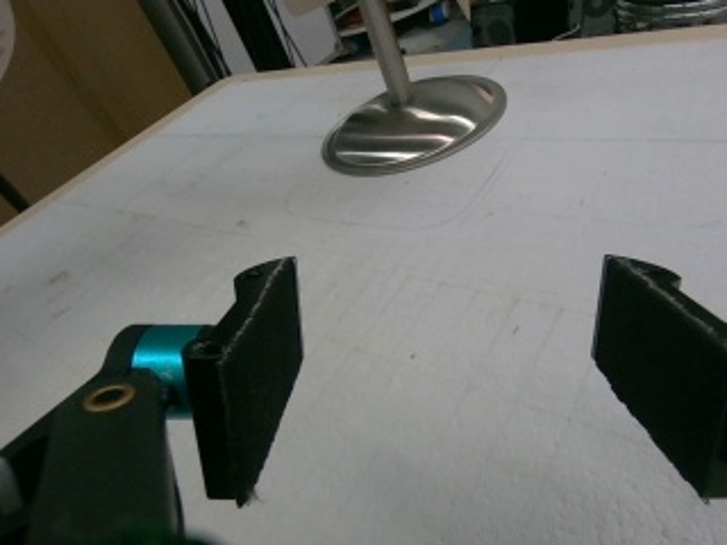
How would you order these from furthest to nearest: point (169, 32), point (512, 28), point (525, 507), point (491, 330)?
1. point (169, 32)
2. point (512, 28)
3. point (491, 330)
4. point (525, 507)

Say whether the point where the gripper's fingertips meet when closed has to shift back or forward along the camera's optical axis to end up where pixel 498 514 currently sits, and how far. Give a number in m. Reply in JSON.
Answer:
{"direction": "forward", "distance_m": 0.041}

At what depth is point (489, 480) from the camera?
0.161 m

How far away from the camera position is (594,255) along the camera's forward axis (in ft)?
0.706

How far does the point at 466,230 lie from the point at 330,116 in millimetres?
238

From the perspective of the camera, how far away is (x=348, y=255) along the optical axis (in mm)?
282

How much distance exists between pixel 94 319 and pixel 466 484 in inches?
10.63

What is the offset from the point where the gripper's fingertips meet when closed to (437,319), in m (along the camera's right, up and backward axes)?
(0.017, -0.015, -0.110)

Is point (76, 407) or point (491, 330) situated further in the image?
point (491, 330)

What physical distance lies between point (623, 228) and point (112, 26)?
2068 millimetres

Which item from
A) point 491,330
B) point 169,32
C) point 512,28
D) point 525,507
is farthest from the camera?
point 169,32

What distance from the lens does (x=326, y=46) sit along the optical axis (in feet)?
8.368

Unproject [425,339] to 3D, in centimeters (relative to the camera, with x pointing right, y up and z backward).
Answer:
(2.8, -2.9, -21.5)

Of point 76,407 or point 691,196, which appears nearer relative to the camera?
point 76,407

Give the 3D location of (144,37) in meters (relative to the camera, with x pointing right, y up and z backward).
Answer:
(-0.813, 0.878, -1.891)

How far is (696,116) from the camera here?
261 mm

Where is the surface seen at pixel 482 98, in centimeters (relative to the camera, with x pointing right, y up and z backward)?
(8.8, 12.8, -35.6)

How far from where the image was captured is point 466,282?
0.232 metres

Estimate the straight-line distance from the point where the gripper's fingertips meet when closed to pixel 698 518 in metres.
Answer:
0.101

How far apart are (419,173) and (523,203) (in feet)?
0.271

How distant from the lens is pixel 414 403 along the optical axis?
0.194 m

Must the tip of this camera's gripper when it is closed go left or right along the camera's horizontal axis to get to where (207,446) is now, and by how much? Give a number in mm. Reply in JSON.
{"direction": "left", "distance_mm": 39}

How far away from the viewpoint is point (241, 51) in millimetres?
1506

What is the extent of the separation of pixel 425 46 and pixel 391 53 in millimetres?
2405

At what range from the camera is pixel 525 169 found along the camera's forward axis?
282 mm

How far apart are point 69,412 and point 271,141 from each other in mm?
418
